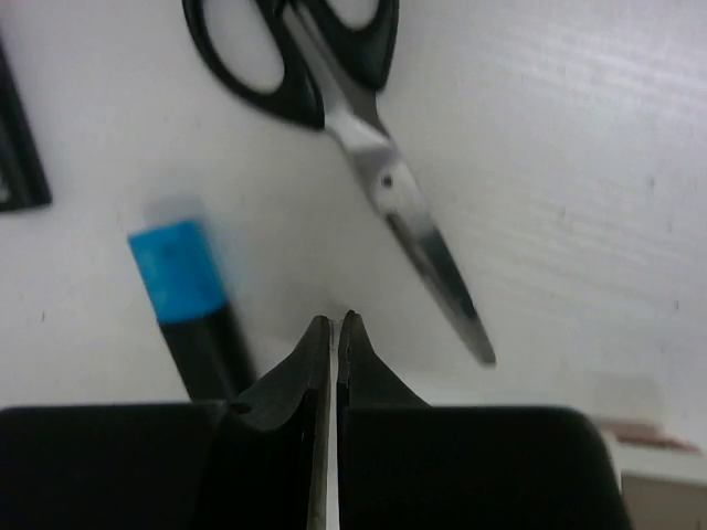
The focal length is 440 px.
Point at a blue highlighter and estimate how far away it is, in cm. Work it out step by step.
Location: (194, 315)
Edge pixels: (159, 326), (227, 299)
Size in pixels = √((227 − 159)² + (326 − 299)²) = 73 px
True size ≈ 2.6 cm
Distance = focal length × true size ÷ size in pixels = 440 × 2.6 ÷ 73 = 15.7 cm
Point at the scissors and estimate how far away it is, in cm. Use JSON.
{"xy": [337, 63], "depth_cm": 12.9}
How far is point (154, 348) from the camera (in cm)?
17.7
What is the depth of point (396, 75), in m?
0.132
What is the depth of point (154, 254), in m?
0.149
